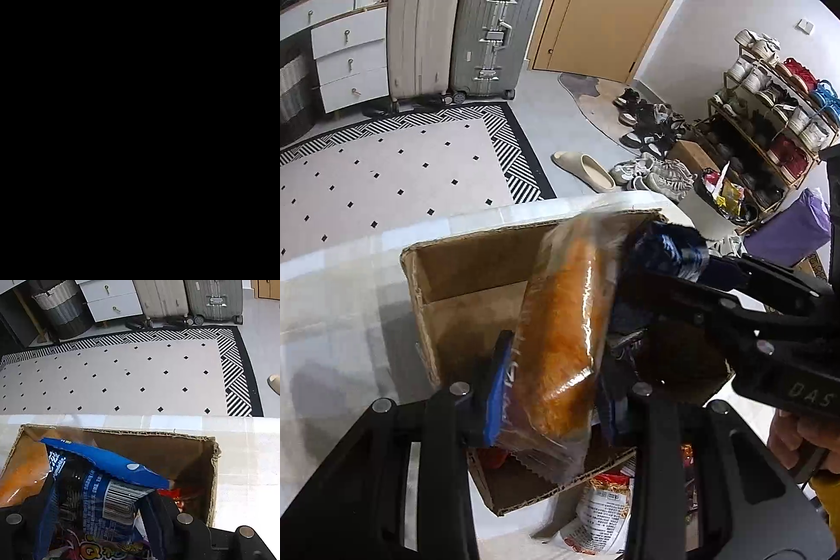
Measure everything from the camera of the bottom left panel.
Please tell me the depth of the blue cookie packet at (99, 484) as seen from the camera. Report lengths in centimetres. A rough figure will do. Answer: Its depth is about 10 centimeters.
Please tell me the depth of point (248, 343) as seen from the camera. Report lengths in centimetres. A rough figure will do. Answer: Its depth is about 120 centimeters.
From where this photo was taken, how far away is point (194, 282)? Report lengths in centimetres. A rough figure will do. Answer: Maybe 111 centimeters.
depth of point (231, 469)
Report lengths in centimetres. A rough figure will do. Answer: Roughly 25 centimeters.
